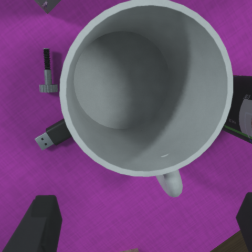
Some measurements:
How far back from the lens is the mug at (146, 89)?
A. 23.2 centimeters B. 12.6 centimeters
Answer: A. 23.2 centimeters
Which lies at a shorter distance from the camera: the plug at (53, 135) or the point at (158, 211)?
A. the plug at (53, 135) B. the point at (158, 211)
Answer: A. the plug at (53, 135)
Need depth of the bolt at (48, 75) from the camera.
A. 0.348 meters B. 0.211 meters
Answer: B. 0.211 meters
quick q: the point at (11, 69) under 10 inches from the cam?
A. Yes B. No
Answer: A. Yes
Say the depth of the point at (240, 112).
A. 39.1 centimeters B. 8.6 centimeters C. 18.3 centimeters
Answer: C. 18.3 centimeters
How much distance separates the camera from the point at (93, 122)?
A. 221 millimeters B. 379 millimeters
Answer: A. 221 millimeters
